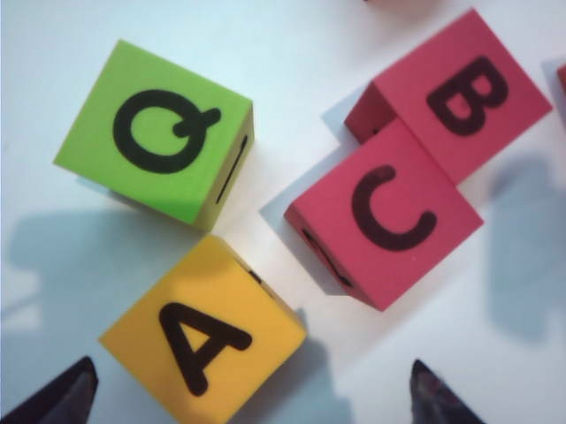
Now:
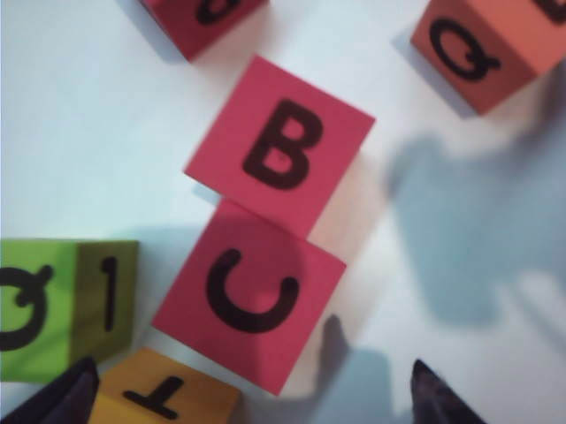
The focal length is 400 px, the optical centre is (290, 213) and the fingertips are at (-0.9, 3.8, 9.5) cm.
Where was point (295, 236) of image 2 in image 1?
[450, 179]
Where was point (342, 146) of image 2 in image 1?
[517, 118]
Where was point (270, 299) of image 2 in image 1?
[406, 224]
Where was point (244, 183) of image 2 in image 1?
[423, 113]
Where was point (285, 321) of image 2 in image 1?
[411, 249]
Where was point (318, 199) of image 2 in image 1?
[482, 155]
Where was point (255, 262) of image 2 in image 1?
[406, 186]
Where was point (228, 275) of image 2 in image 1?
[378, 187]
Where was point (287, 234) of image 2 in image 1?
[443, 175]
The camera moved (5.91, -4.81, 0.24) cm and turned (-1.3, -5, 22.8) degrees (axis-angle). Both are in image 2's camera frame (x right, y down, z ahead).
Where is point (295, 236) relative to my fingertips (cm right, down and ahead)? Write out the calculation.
Same point in image 1: (450, 179)
Lens distortion: small
Without the rotation = (450, 179) rotated by (1.3, 5, -22.8) degrees = (463, 100)
Parallax in x = 463 - 295 = 168 px
Pixels from centre = 463 - 290 = 173 px
Depth = (focal length * move right - pixels from centre * move ahead) / parallax = (400 * 5.91 - 173 * 0.24) / 168 = (2364 - 41.52) / 168 = 2322.48 / 168 = 13.8 cm
Right of the camera = (x - centre x) * depth / focal length = (295 - 290) * 13.8 / 400 = 0.2 cm
Down from the camera = (y - centre y) * depth / focal length = (236 - 213) * 13.8 / 400 = 0.8 cm
From the fingertips = (right, down, depth) - fingertips = (0.2, 0.8, 13.8) - (-0.9, 3.8, 9.5) = (1.1, -3.0, 4.3) cm
Between the fingers? no
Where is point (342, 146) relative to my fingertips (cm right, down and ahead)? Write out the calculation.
Same point in image 1: (517, 118)
Lens distortion: small
Without the rotation = (517, 118) rotated by (1.3, 5, -22.8) degrees = (506, 11)
Parallax in x = 506 - 342 = 164 px
Pixels from centre = 506 - 290 = 216 px
Depth = (focal length * move right - pixels from centre * move ahead) / parallax = (400 * 5.91 - 216 * 0.24) / 164 = (2364 - 51.84) / 164 = 2312.16 / 164 = 14.1 cm
Right of the camera = (x - centre x) * depth / focal length = (342 - 290) * 14.1 / 400 = 1.8 cm
Down from the camera = (y - centre y) * depth / focal length = (146 - 213) * 14.1 / 400 = -2.4 cm
From the fingertips = (right, down, depth) - fingertips = (1.8, -2.4, 14.1) - (-0.9, 3.8, 9.5) = (2.7, -6.2, 4.6) cm
Between the fingers? no
